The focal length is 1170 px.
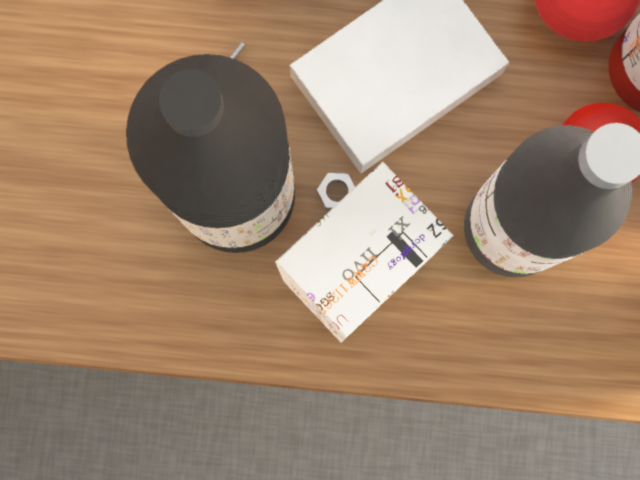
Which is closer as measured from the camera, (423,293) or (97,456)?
(423,293)

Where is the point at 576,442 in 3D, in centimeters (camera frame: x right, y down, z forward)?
(35.2, 27.8, 159.9)

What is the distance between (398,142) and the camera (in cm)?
85.1

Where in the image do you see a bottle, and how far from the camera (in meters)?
[214,150], 0.595 meters

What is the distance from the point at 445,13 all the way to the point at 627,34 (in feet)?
0.428

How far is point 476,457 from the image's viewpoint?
1597 millimetres

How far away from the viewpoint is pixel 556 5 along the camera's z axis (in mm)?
830

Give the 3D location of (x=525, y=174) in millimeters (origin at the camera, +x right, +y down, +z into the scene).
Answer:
(117, -37, 663)

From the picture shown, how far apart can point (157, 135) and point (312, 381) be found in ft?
1.019

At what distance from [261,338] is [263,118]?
0.277 metres

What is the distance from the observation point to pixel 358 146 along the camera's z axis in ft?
2.754

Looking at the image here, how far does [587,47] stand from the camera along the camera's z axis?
0.884m

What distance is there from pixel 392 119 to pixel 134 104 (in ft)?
0.840

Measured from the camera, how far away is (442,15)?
0.850 metres

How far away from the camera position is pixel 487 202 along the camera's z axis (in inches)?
29.34

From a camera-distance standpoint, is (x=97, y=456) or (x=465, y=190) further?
(x=97, y=456)

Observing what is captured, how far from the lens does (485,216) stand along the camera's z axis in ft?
2.489
